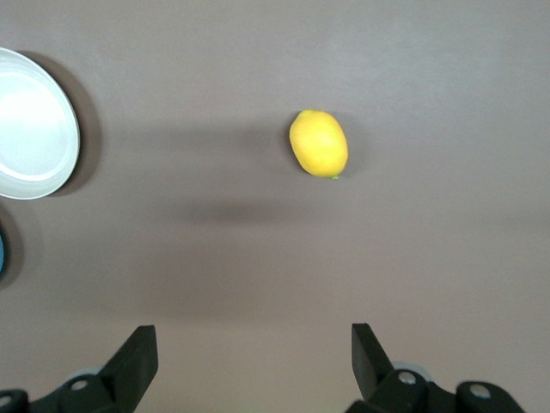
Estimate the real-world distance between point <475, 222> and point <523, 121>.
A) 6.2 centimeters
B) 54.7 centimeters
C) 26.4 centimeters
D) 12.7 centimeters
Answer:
D
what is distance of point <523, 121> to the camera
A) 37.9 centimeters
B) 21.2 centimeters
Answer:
A
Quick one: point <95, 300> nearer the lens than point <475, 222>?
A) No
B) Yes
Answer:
A
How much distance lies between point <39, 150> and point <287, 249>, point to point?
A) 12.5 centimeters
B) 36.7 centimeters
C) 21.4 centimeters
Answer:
B
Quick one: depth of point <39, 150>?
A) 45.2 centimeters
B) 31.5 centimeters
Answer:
A
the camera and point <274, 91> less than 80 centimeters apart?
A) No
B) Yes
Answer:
B
